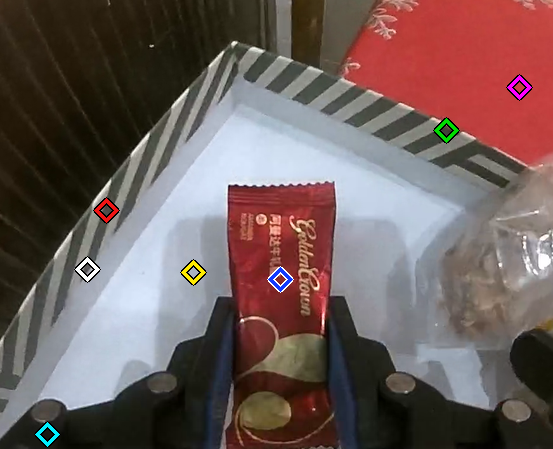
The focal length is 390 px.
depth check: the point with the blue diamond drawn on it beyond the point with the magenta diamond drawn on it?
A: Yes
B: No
B
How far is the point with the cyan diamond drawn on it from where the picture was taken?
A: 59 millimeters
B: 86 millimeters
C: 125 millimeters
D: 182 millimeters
A
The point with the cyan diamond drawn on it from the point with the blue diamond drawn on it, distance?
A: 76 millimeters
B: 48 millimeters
A
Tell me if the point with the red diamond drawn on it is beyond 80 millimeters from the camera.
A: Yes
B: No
A
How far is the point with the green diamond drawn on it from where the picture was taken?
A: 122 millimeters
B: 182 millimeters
A
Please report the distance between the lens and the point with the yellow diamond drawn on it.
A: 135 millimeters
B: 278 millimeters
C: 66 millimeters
A
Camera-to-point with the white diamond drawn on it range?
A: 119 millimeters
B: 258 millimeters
A
